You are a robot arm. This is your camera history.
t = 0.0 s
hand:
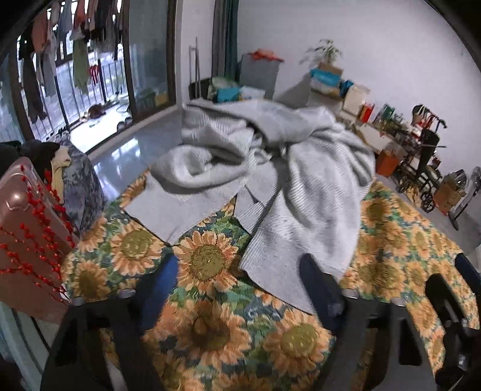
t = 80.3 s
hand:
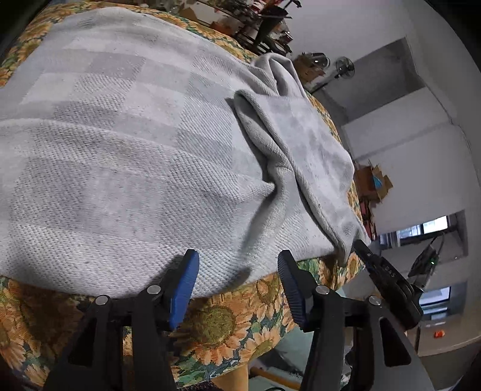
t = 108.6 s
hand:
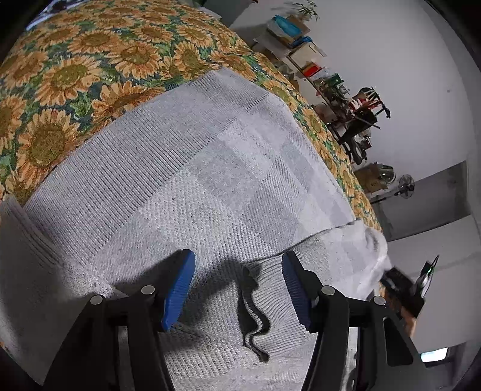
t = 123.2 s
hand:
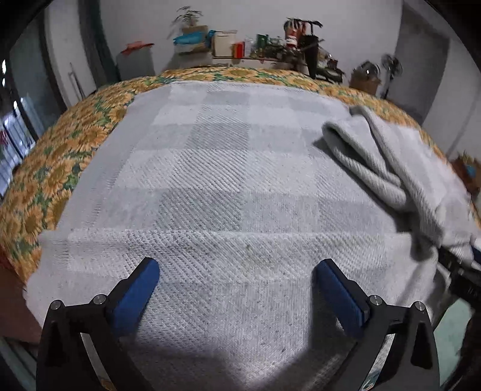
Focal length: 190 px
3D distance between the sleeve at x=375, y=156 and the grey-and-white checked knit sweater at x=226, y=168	161 mm
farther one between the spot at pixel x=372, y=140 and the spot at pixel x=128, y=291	the spot at pixel x=372, y=140
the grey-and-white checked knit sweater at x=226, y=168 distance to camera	171 mm
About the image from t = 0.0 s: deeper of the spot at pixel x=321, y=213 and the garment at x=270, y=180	the garment at x=270, y=180
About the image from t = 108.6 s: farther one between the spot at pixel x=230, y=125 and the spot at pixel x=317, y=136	the spot at pixel x=317, y=136
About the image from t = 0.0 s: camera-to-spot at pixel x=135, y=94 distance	1483 mm
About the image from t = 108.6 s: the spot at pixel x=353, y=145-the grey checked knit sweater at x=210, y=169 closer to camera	the grey checked knit sweater at x=210, y=169
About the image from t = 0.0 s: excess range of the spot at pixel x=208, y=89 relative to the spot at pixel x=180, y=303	1873 mm
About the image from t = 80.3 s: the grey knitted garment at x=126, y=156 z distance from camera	115 mm
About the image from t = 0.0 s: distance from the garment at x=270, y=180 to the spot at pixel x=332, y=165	96 mm
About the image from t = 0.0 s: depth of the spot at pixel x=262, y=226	219 mm
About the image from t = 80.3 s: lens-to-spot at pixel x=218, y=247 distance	147 mm
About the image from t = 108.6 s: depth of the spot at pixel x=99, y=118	124 mm
